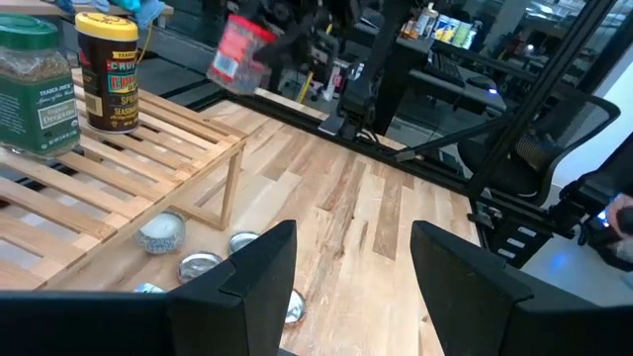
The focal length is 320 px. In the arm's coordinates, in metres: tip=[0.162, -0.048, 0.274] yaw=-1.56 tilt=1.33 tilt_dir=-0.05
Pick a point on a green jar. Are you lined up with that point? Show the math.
Green jar: pixel (38, 108)
Spot straight below the gripper: below the picture
Offset right in the picture ~ -0.225 m
Offset up in the picture ~ 0.160 m
Picture right, in the arm's axes = (cos(yaw), sin(yaw)) = (cos(-1.56), sin(-1.56)) = (0.011, -1.000)
Picture up, in the arm's axes = (-sin(yaw), cos(yaw)) = (1.000, 0.011)
Move = offset right * picture right + offset up * picture up = -0.225 * (0.011, -1.000) + 0.160 * (1.000, 0.011) = (0.158, 0.227) m
Target = tip + move = (0.162, -0.048) + (0.158, 0.227) = (0.320, 0.179) m
Distance to move = sqrt(0.158**2 + 0.227**2) = 0.277 m
Lined up (within 0.02 m)? 0.277 >= 0.02, so no
